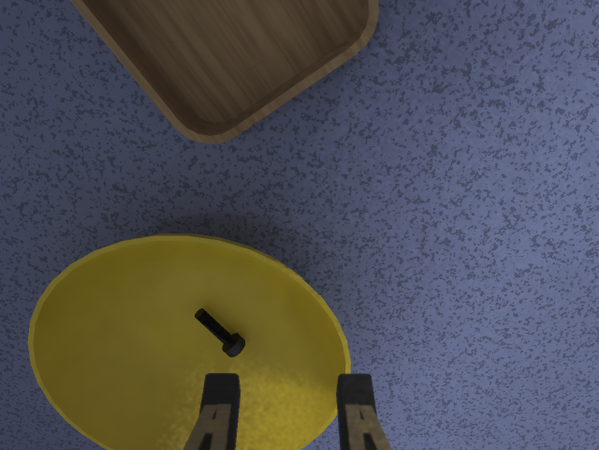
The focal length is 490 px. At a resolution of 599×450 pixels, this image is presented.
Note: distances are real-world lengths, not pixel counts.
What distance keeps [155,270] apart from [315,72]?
162mm

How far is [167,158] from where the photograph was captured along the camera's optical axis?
0.921ft

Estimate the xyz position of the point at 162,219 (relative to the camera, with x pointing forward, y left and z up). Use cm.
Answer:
(30.0, 8.4, 0.3)

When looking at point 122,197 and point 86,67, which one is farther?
point 122,197

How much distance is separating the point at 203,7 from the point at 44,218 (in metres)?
0.162

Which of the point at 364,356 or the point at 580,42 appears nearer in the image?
the point at 580,42

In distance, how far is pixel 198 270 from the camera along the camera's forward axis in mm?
313

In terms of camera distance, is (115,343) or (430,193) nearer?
(430,193)

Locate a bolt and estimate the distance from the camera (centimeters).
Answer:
[222, 334], 32.5 centimeters

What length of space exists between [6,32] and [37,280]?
15.5 centimetres

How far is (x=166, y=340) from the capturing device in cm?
34.2

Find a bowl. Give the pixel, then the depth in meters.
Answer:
(158, 355), 0.346 meters

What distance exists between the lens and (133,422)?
0.336 metres

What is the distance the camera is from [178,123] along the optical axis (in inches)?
9.62

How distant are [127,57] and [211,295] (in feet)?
0.518

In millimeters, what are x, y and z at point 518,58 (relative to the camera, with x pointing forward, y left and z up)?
(253, -114, 86)

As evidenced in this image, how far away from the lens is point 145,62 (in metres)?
0.245

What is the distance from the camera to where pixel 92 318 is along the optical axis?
31.1 cm

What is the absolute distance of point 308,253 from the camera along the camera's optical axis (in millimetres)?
311
